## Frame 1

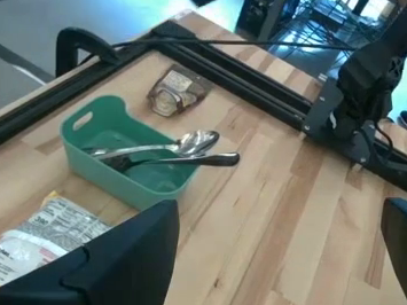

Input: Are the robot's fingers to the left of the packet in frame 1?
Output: no
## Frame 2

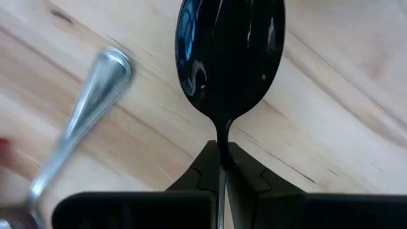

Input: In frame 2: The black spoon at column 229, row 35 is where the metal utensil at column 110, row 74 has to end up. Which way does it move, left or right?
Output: right
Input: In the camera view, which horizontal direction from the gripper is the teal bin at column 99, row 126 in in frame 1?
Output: left
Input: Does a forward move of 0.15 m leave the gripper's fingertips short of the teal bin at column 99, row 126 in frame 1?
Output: yes
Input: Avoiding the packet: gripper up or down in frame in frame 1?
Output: up
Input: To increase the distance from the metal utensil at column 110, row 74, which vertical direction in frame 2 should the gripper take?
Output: down
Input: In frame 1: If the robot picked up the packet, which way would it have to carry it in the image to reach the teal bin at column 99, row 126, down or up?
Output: up
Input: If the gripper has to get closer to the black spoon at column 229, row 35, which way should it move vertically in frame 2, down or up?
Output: up
